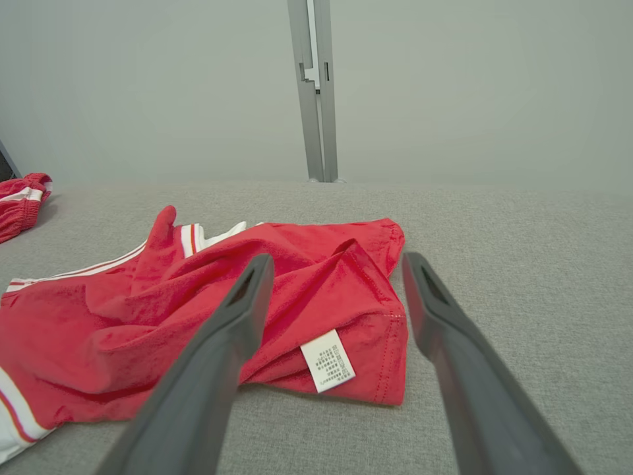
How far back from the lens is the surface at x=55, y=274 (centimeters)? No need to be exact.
36 centimeters
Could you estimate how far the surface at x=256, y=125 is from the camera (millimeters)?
786 millimeters
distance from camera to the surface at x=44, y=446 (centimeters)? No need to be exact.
22 centimeters
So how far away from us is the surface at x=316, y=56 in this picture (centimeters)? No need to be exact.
67 centimeters
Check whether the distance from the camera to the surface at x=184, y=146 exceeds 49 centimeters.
Yes
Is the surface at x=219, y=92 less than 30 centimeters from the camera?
No
